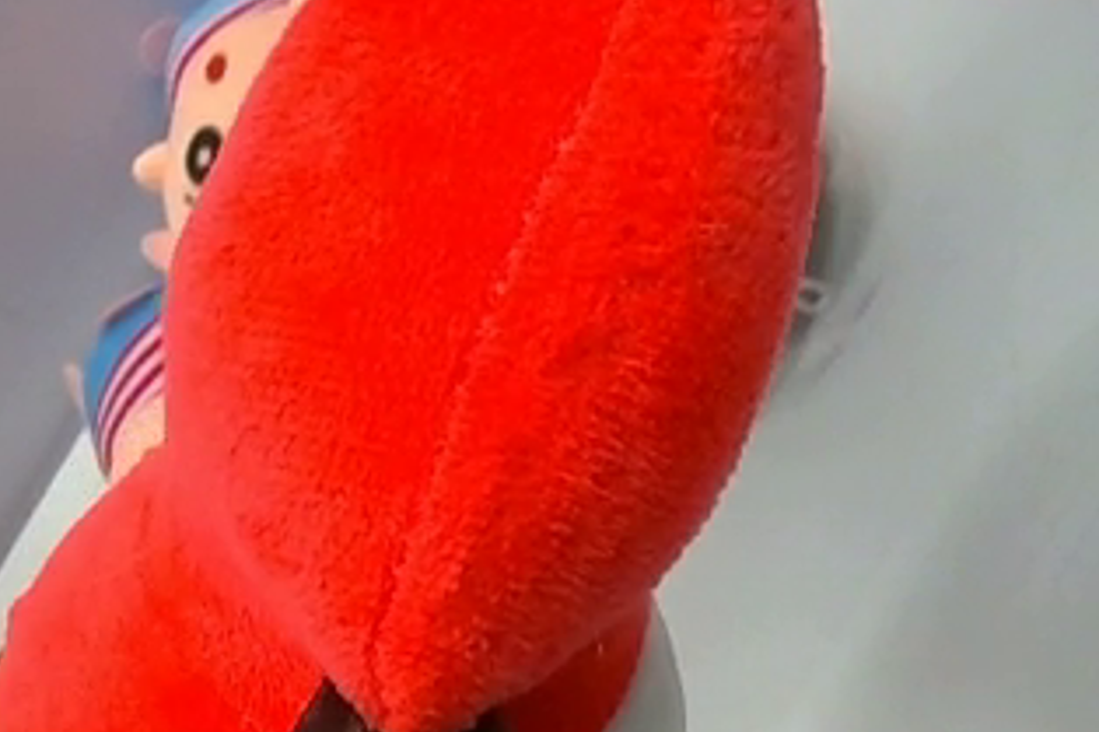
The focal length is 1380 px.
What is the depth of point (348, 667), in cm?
11.4
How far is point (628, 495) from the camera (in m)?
0.114
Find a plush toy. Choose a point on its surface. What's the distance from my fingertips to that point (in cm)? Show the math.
Where the fingertips would meet: at (417, 687), depth ≈ 14.9 cm
Plush toy: at (488, 271), depth ≈ 11.5 cm
Ahead = object depth - fingertip depth = 11.5 - 14.9 = -3.4 cm
Right of the fingertips ≈ 0.7 cm
Down from the fingertips ≈ -3.8 cm
Distance = sqrt(ahead^2 + right^2 + down^2) = sqrt((-3.4)^2 + 0.7^2 + (-3.8)^2) = 5.1 cm
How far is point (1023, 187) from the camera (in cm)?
41.9
